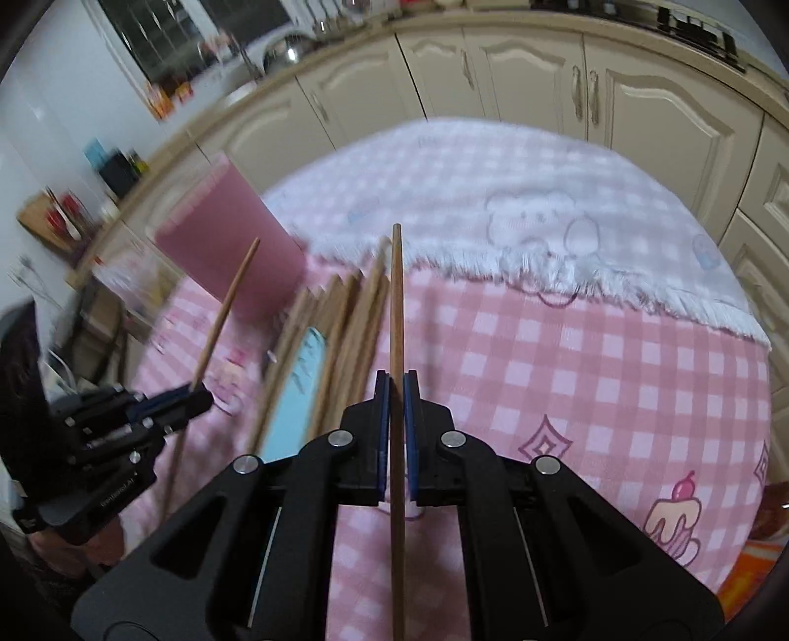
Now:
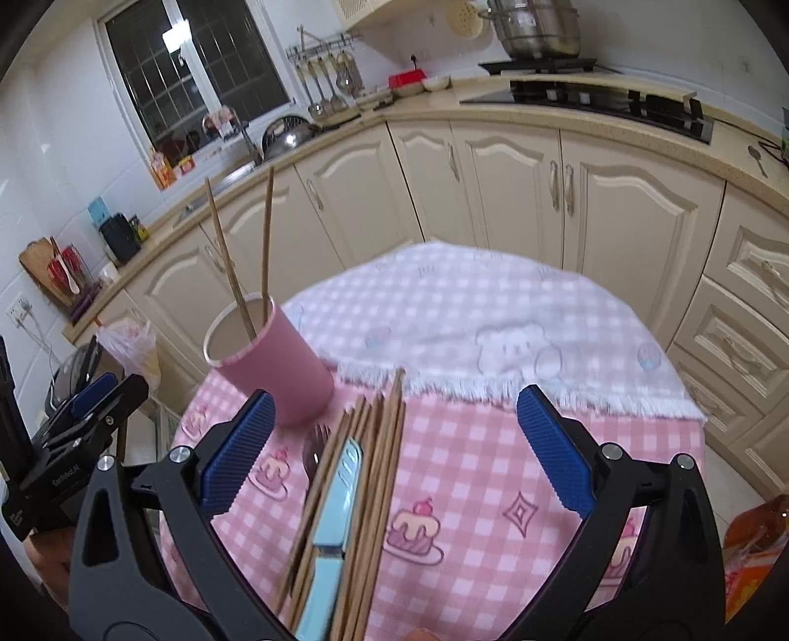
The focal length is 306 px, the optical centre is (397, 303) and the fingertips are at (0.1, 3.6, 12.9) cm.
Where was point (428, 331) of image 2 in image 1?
[425, 198]
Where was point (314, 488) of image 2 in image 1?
[264, 395]
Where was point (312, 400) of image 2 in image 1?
[275, 284]
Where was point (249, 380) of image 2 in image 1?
[195, 259]
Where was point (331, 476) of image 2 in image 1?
[285, 378]
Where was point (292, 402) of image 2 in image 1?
[252, 289]
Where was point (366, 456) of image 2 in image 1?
[330, 352]
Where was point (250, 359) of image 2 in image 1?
[190, 225]
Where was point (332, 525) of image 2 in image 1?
[282, 446]
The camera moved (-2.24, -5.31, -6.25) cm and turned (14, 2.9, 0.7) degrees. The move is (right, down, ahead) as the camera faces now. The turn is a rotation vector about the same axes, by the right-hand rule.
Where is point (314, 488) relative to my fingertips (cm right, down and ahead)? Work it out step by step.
Match in image 1: (264, 395)
Lens distortion: large, but it has little effect on this depth
Corrected for the turn = (264, 395) rotated by (-14, -2.9, -0.7) degrees = (230, 491)
Parallax in x = 230 - 314 = -84 px
Pixels from centre = 230 - 397 = -167 px
Depth = (focal length * move right - pixels from centre * move ahead) / parallax = (306 * (-2.24) - (-167) * (-6.25)) / (-84) = (-685.44 - 1043.75) / (-84) = -1729.19 / (-84) = 20.6 cm
Right of the camera ~ -6.6 cm
Down from the camera ~ 14.9 cm
From the fingertips = (right, down, depth) - fingertips = (-6.6, 14.9, 20.6) - (0.1, 3.6, 12.9) = (-6.7, 11.3, 7.7) cm
Would the fingertips close on that exact spot? no
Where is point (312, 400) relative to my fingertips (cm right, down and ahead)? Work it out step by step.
Match in image 1: (275, 284)
Lens distortion: small
Corrected for the turn = (275, 284) rotated by (-14, -2.9, -0.7) degrees = (255, 362)
Parallax in x = 255 - 312 = -57 px
Pixels from centre = 255 - 397 = -142 px
Depth = (focal length * move right - pixels from centre * move ahead) / parallax = (306 * (-2.24) - (-142) * (-6.25)) / (-57) = (-685.44 - 887.5) / (-57) = -1572.94 / (-57) = 27.6 cm
Right of the camera ~ -8.2 cm
Down from the camera ~ 9.3 cm
From the fingertips = (right, down, depth) - fingertips = (-8.2, 9.3, 27.6) - (0.1, 3.6, 12.9) = (-8.3, 5.7, 14.7) cm
Would the fingertips close on that exact spot? no
